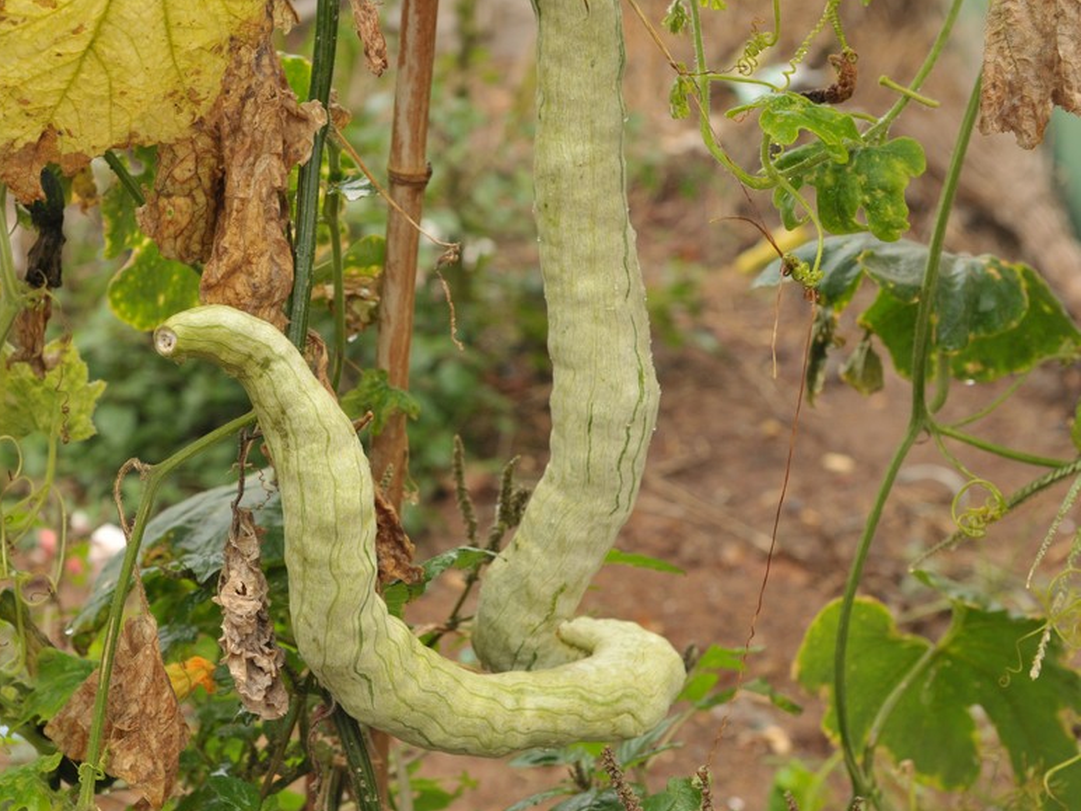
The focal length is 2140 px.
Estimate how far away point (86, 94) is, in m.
1.135
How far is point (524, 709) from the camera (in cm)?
117.4
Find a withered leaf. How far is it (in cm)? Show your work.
Position in the image: (237, 182)
Edges: (220, 303), (268, 4)
Apparent span = √((268 − 220)² + (303 − 4)²) = 303 px
Physical span ≈ 16.6 cm
Depth = focal length × physical span / apparent span = 2140 × 16.6 / 303 = 117.2 cm
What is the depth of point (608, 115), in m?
1.160
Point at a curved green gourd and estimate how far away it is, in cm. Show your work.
Position in the image: (353, 598)
Edges: (156, 335), (559, 744)
Apparent span = √((559 − 156)² + (744 − 335)²) = 574 px
Physical span ≈ 30.8 cm
Depth = focal length × physical span / apparent span = 2140 × 30.8 / 574 = 114.8 cm
